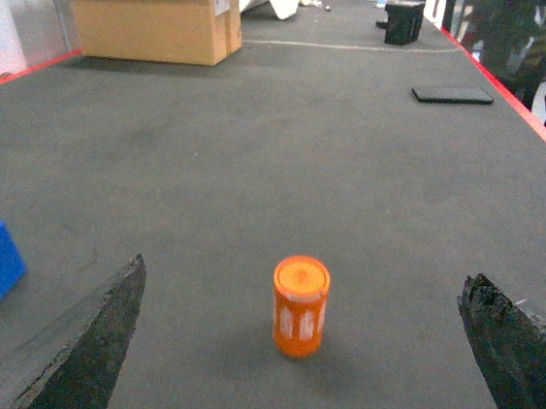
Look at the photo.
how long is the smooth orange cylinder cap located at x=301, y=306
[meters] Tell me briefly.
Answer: About 0.093 m.
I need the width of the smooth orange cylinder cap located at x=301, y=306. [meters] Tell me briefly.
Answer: Around 0.042 m across.
